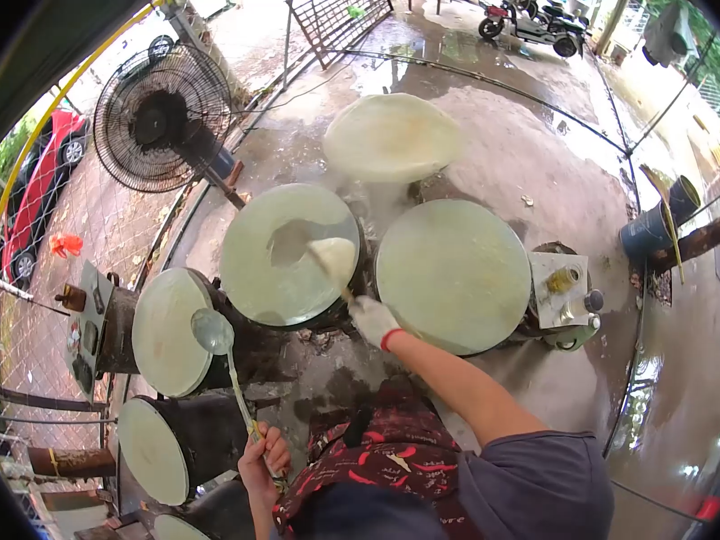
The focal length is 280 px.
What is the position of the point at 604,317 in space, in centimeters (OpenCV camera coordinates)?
(163.8, 31.3, 129.2)

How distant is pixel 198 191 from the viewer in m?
1.897

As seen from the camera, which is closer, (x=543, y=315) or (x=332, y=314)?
(x=332, y=314)

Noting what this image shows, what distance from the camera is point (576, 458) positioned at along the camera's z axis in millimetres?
132

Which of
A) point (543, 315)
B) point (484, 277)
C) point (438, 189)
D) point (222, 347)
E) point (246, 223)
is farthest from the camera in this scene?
point (438, 189)

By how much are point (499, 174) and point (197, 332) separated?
195.0cm

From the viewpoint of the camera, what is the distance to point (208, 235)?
5.539 feet

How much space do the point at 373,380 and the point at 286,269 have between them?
0.875 meters

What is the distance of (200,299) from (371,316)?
49.3 centimetres

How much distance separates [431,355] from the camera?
420 mm

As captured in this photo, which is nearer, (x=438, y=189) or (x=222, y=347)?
(x=222, y=347)

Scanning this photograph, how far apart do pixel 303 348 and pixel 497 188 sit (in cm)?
158.9

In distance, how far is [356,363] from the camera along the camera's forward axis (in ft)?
4.486

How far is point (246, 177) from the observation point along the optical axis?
1.859m

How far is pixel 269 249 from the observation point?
69.1cm

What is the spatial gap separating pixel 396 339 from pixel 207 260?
5.191 ft

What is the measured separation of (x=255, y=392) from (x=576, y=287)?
5.410ft

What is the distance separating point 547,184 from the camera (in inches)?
64.57

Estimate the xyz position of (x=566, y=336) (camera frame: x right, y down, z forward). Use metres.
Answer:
(1.054, 0.337, 1.091)

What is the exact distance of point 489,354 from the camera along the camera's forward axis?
51.25 inches

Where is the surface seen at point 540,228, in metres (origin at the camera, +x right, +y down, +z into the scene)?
(1.185, -0.281, 1.528)

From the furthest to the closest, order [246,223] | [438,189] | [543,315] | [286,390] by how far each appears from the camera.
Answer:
[438,189] → [286,390] → [543,315] → [246,223]

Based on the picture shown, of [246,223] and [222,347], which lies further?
[246,223]
